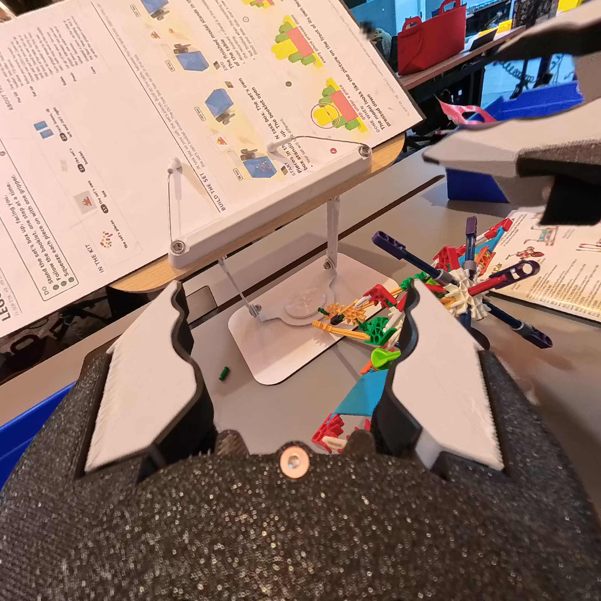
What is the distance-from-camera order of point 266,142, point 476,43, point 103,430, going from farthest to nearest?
point 476,43, point 266,142, point 103,430

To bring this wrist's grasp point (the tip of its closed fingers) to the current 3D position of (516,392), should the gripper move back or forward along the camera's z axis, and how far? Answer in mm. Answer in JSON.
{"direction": "back", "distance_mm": 82}

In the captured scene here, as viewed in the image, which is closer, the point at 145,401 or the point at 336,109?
the point at 145,401

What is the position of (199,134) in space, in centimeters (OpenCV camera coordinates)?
(-9.7, -15.9, 24.2)

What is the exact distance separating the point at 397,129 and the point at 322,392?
286 millimetres

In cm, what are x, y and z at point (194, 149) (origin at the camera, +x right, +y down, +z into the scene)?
(-10.0, -14.4, 23.9)

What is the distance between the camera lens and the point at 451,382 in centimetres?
7.2

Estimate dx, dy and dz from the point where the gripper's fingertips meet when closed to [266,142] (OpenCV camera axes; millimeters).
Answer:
(-33, -140, 96)

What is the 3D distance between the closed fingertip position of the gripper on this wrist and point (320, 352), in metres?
0.170

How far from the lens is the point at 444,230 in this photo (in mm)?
399

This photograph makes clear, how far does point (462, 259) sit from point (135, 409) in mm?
242

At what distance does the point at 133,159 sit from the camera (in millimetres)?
231

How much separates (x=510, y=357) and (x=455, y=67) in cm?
268.1

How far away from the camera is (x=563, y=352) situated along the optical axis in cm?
22.2

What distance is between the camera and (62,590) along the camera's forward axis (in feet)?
0.121

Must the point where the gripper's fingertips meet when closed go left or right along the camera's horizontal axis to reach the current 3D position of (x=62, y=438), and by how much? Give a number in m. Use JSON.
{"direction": "left", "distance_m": 0.056}

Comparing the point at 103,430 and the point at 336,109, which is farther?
the point at 336,109

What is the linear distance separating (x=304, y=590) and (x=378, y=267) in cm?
38.0

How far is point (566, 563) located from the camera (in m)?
0.042

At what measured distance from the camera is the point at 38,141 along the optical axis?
22.5 centimetres

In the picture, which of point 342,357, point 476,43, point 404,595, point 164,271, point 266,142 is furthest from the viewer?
point 476,43

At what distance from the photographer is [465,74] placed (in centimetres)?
195.7

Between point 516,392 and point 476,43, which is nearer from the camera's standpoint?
point 516,392

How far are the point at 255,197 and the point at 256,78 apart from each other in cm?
13.1

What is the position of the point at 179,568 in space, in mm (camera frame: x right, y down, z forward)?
(-19, 41, 39)

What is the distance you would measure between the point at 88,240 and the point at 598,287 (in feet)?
1.542

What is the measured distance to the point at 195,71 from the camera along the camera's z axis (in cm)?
25.1
